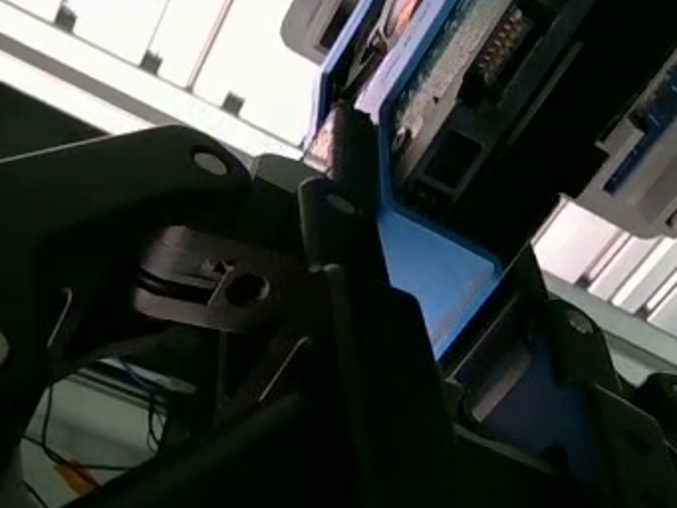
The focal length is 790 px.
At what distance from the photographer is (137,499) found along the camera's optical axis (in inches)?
2.71

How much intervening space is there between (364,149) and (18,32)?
263 millimetres

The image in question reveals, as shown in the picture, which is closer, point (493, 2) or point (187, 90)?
point (493, 2)

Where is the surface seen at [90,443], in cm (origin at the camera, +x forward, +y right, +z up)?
(140.6, -44.0, -33.6)

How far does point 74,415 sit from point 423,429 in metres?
1.397

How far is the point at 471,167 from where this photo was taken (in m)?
0.136

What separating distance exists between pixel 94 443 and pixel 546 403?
140.9 centimetres

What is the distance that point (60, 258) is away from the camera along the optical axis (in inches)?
3.62

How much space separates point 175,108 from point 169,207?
10.58 inches

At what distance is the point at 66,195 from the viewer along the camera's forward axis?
0.314 ft

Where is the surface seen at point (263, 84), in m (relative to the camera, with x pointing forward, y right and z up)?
(0.355, -0.034, 0.076)

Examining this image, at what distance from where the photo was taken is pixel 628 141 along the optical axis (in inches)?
13.01

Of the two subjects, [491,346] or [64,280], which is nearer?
[64,280]

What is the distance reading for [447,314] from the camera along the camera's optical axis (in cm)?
14.6

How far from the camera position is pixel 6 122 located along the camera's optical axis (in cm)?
124.0

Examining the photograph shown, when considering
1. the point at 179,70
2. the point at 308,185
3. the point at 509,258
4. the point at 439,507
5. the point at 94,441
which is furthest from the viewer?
the point at 94,441

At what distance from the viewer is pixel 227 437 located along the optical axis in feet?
0.261

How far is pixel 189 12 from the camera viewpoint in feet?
1.113

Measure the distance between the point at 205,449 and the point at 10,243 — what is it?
0.031m

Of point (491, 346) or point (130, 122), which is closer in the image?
point (491, 346)

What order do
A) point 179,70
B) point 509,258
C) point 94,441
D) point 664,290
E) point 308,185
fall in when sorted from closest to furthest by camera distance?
1. point 308,185
2. point 509,258
3. point 179,70
4. point 664,290
5. point 94,441

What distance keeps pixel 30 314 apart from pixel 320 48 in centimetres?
27.4

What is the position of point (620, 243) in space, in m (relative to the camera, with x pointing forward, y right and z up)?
(0.390, 0.141, 0.006)
